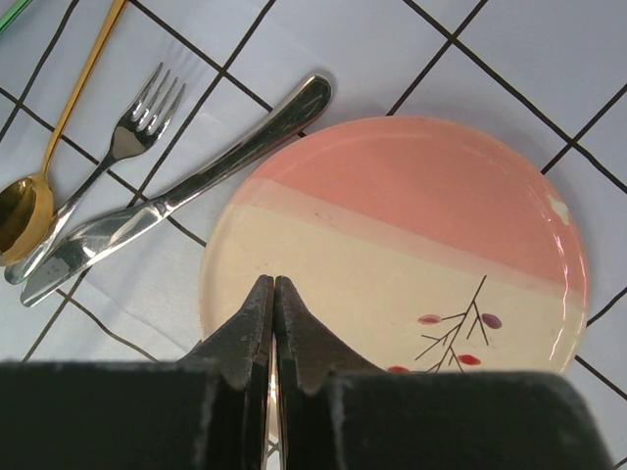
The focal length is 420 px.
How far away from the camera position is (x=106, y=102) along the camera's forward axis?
0.221 m

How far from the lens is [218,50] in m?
0.215

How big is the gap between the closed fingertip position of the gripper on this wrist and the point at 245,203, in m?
0.083

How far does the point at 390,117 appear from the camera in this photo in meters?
0.212

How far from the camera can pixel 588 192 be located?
233 millimetres

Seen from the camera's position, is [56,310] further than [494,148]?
Yes

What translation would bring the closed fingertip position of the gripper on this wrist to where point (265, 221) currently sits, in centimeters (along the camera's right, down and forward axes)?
(-1.2, -2.4, 7.7)

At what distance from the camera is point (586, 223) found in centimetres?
23.8

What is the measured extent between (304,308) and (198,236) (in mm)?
145

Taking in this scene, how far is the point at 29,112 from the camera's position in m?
0.222

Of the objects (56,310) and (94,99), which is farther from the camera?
(56,310)

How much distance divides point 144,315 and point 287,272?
0.310 feet

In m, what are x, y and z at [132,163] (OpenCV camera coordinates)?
(-0.101, -0.040, 0.229)

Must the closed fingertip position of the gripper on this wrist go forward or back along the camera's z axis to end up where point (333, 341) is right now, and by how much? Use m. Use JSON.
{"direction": "back", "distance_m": 0.061}

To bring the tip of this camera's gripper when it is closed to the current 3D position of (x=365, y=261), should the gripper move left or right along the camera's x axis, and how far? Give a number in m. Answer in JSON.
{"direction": "right", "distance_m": 0.042}

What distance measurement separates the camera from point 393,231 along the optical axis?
232 millimetres

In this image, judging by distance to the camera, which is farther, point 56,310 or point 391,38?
point 56,310

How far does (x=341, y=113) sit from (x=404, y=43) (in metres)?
0.045

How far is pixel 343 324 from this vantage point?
245 mm

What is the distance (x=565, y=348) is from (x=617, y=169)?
0.099m

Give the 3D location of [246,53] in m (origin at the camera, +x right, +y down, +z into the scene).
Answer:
(-0.035, -0.094, 0.216)

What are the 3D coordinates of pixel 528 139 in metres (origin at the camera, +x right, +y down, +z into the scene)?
(0.111, -0.049, 0.227)

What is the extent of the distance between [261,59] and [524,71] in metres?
0.133

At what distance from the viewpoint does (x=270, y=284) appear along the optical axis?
132 millimetres

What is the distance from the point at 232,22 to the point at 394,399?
8.75 inches
